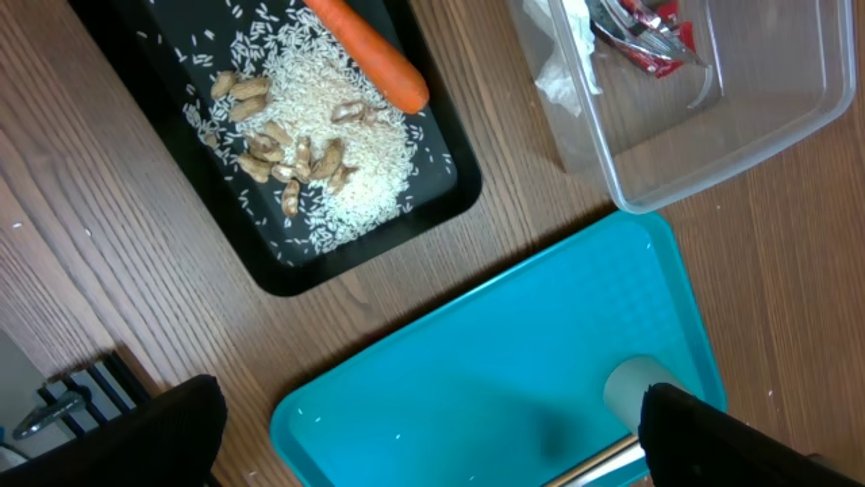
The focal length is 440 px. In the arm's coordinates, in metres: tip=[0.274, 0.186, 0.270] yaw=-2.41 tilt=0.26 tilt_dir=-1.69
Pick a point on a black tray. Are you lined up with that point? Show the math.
Black tray: pixel (139, 29)
Where the gripper would land: (366, 193)
Offset right in the picture: about -0.149 m
Offset up in the picture: about 0.116 m
Picture right, in the arm's axes = (cos(yaw), sin(yaw)) = (cos(-2.41), sin(-2.41)) = (-0.744, -0.668)
Picture up, in the arm's axes = (-sin(yaw), cos(yaw)) = (0.668, -0.744)
Move = offset right * picture right + offset up * picture up = -0.149 * (-0.744, -0.668) + 0.116 * (0.668, -0.744) = (0.188, 0.013) m
Target = tip + move = (0.274, 0.186) + (0.188, 0.013) = (0.462, 0.199) m
Length of the move = sqrt(0.188^2 + 0.013^2) = 0.188 m
Lined up (within 0.02 m)? 0.188 >= 0.02, so no
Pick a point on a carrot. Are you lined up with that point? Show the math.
Carrot: pixel (392, 73)
Where the gripper would land: (366, 193)
Offset right in the picture: about 0.020 m
Offset up in the picture: about 0.088 m
Picture right, in the arm's axes = (cos(yaw), sin(yaw)) = (cos(-2.41), sin(-2.41)) = (-0.744, -0.668)
Picture up, in the arm's axes = (-sin(yaw), cos(yaw)) = (0.668, -0.744)
Move = offset right * picture right + offset up * picture up = 0.020 * (-0.744, -0.668) + 0.088 * (0.668, -0.744) = (0.044, -0.079) m
Target = tip + move = (0.274, 0.186) + (0.044, -0.079) = (0.318, 0.107) m
Length of the move = sqrt(0.044^2 + (-0.079)^2) = 0.090 m
Lined up (within 0.02 m)? 0.090 >= 0.02, so no
